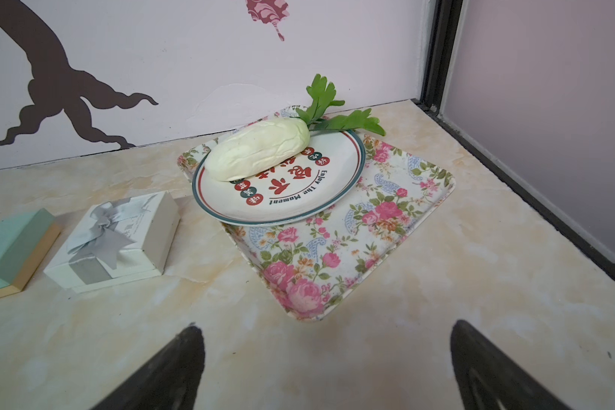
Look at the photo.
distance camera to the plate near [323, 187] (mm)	291
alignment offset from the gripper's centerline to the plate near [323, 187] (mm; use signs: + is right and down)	(-6, 35)
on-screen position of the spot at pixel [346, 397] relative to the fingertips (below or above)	below
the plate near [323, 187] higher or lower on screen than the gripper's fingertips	higher
